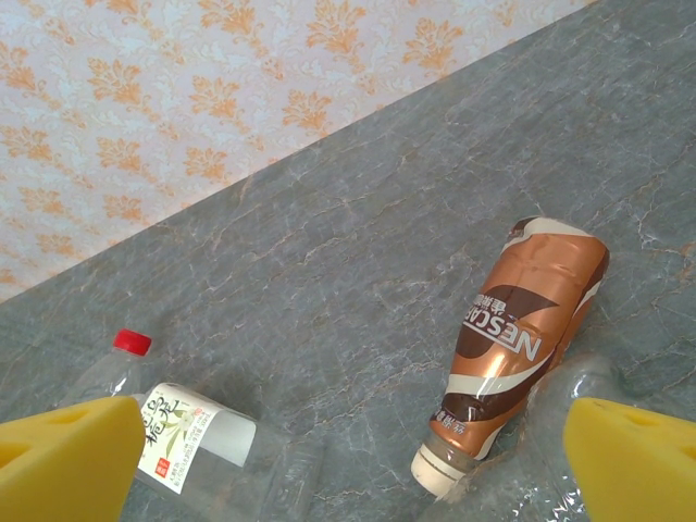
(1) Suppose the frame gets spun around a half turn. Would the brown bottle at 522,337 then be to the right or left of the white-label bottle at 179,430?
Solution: Left
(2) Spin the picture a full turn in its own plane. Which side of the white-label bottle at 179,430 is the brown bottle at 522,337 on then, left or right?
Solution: Right
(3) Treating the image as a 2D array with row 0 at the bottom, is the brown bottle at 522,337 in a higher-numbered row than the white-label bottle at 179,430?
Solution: Yes
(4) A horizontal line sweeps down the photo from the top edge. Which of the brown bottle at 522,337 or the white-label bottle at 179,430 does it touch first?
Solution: The brown bottle
